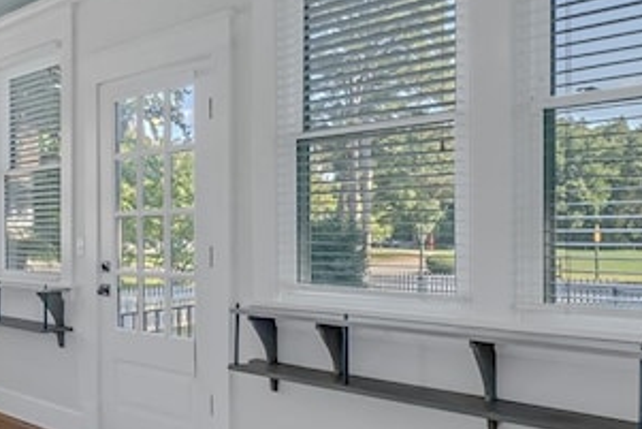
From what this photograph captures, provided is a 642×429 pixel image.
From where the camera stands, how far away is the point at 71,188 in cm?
399

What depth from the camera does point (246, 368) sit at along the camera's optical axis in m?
3.02

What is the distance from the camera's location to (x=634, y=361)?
2.29 m

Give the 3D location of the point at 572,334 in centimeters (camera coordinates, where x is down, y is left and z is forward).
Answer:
(41, -82, 240)

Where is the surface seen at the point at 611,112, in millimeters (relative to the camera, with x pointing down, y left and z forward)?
(-330, -934, 2433)

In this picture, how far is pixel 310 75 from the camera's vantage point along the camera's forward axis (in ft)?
10.1

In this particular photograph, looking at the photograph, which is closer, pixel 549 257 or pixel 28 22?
pixel 549 257

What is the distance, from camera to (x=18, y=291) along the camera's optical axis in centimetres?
443

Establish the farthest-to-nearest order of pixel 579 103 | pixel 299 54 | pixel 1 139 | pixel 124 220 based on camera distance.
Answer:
1. pixel 1 139
2. pixel 124 220
3. pixel 299 54
4. pixel 579 103

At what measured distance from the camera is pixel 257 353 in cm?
317

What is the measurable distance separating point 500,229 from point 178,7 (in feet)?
6.77

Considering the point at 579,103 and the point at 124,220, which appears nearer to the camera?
the point at 579,103

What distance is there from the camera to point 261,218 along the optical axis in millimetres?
3119

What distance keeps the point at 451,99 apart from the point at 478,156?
28 centimetres

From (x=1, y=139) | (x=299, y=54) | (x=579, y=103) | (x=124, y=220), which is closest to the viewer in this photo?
(x=579, y=103)

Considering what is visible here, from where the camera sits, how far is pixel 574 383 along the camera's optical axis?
7.87 ft

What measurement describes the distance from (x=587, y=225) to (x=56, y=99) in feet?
10.8

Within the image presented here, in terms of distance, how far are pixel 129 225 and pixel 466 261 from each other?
1971 millimetres

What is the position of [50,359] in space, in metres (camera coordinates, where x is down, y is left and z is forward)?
(0.95, 1.78, 4.14)

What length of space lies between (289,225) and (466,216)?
2.68ft

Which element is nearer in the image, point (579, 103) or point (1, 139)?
point (579, 103)

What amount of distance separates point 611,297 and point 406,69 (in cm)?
114

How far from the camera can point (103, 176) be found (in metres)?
3.85
